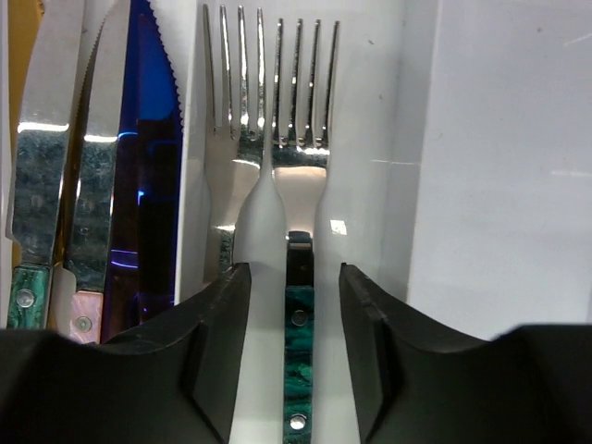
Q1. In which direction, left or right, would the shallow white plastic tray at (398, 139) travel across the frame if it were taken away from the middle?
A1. right

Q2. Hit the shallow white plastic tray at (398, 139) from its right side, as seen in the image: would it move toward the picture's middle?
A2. yes

